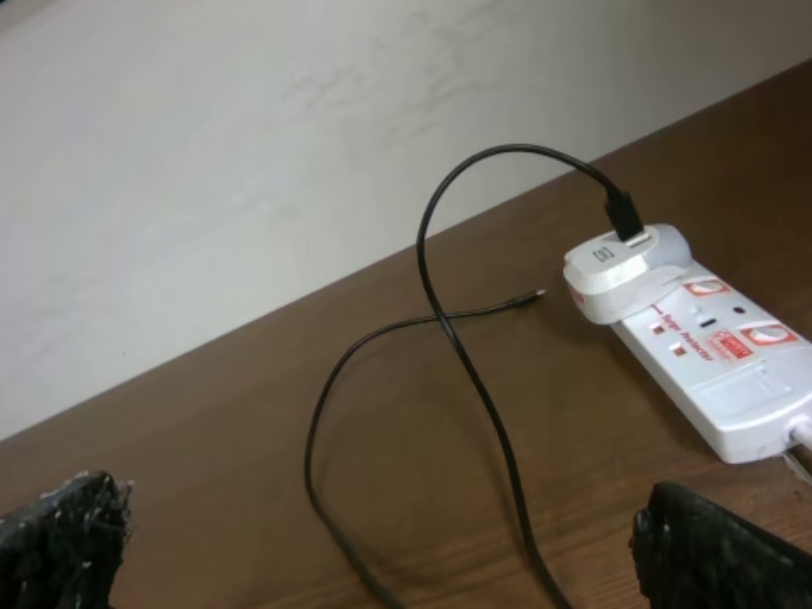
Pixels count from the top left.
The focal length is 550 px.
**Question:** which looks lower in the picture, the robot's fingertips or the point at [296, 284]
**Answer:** the robot's fingertips

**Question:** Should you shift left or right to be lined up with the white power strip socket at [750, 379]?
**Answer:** right

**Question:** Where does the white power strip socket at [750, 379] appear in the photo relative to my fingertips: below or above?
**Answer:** above

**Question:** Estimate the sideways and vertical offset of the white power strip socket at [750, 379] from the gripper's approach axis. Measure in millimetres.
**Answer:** 171 right; 69 down

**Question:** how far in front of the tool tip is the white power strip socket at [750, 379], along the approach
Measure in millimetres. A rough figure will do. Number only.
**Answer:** 149

